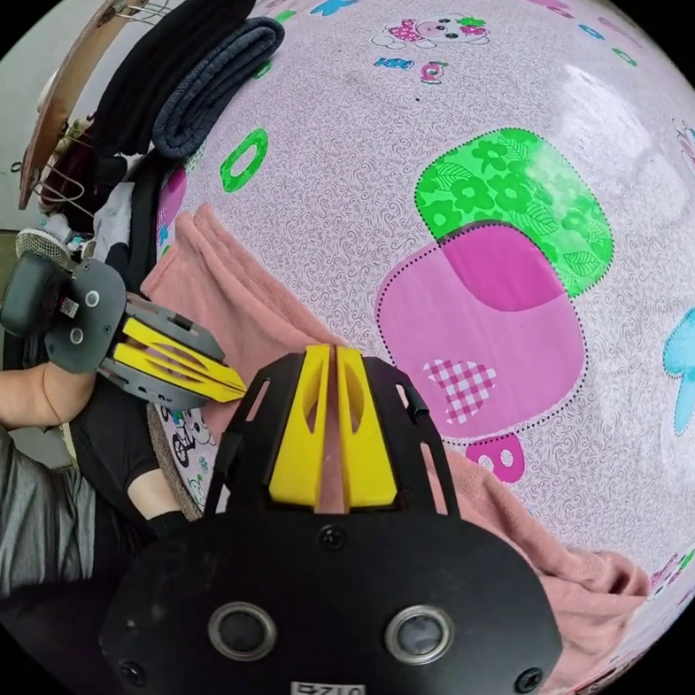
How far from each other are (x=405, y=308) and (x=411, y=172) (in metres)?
0.115

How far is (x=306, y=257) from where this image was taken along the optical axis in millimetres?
217

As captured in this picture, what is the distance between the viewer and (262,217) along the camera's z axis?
24.0 cm

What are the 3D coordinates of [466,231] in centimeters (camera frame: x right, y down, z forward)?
(8.7, -8.4, 15.8)

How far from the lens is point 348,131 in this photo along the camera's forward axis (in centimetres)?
19.1

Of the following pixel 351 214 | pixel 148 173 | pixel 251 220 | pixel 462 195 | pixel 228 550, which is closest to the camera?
pixel 228 550

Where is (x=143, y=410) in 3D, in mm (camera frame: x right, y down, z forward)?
(-391, 123, 370)

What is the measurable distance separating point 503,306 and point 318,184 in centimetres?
19.5

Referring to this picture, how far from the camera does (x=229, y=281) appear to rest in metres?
0.236

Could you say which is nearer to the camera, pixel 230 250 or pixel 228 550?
pixel 228 550

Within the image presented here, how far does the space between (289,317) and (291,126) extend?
236 millimetres

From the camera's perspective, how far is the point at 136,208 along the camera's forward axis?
1.103 ft

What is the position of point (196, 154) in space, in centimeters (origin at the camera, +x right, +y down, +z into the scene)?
(-27.0, -35.2, 31.5)

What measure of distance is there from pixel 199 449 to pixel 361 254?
13.81 inches

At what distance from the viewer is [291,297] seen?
0.719 feet

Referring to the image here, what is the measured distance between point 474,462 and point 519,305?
4.63 inches

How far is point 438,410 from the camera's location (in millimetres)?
174

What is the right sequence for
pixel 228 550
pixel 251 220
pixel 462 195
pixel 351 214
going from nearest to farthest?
pixel 228 550
pixel 462 195
pixel 351 214
pixel 251 220

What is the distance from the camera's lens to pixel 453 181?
0.518ft

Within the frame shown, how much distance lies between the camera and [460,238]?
161 mm

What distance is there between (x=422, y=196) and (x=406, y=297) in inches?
3.27

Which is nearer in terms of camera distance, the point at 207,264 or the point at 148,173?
the point at 207,264

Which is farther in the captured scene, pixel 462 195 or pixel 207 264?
pixel 207 264
